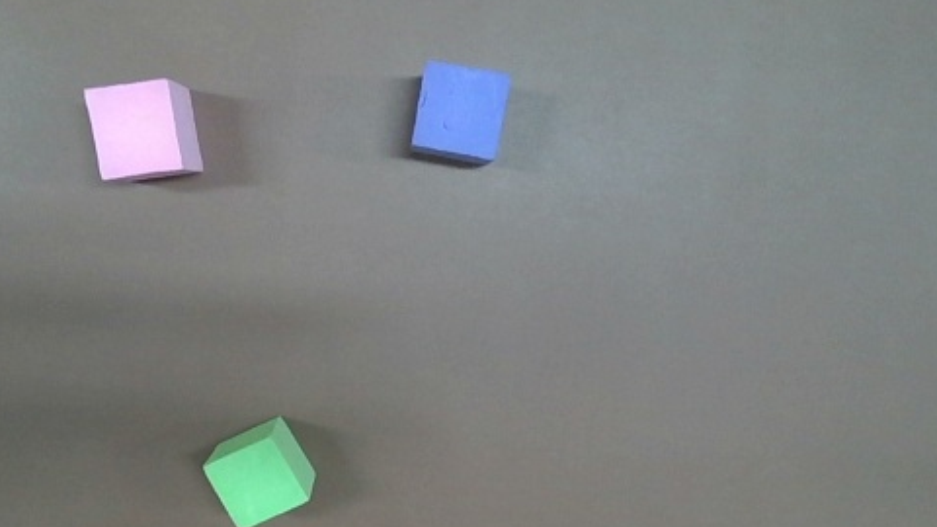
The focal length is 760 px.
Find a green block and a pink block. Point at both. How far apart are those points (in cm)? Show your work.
Green block: at (260, 475), depth ≈ 56.5 cm
Pink block: at (139, 120), depth ≈ 51.7 cm
Gap across the image ≈ 26.3 cm
Depth gap = 56.5 - 51.7 = 4.8 cm
Total distance = √(gap across the image² + depth gap²) = √(26.3² + 4.8²) = 26.7 cm
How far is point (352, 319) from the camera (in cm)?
60.8
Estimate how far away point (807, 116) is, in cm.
57.1
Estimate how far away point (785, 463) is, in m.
0.622
